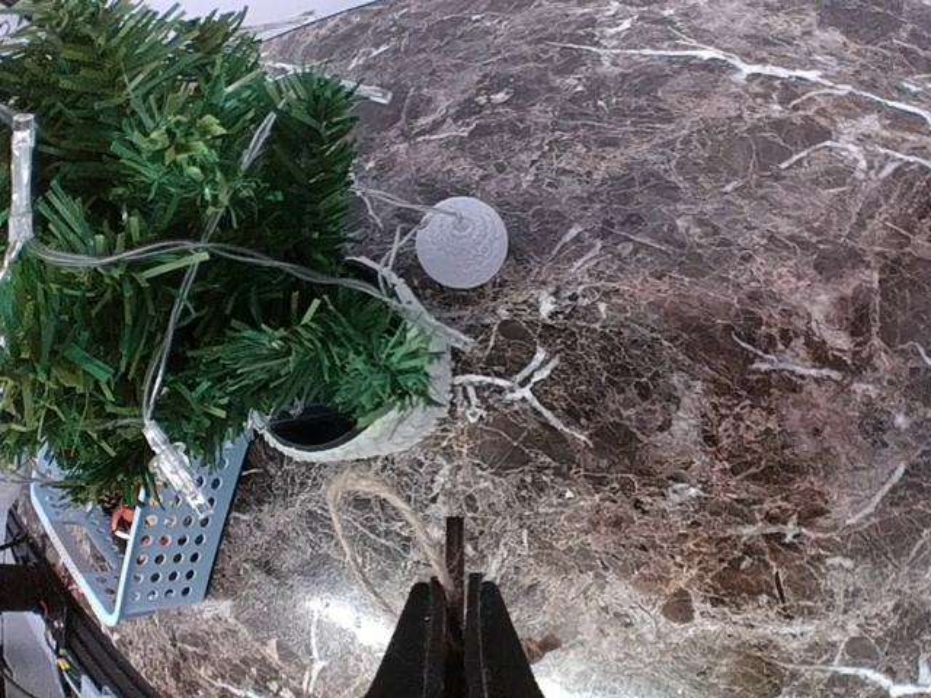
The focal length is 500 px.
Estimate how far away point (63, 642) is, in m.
0.385
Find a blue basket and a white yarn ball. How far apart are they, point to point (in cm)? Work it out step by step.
Blue basket: pixel (163, 570), depth ≈ 27.2 cm
White yarn ball: pixel (460, 250), depth ≈ 26.2 cm
Difference in the image plane ≈ 28.1 cm
Depth difference = 27.2 - 26.2 = 1.0 cm
Distance = √(difference in the image plane² + depth difference²) = √(28.1² + 1.0²) = 28.1 cm
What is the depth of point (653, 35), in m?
0.281
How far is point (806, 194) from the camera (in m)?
0.215
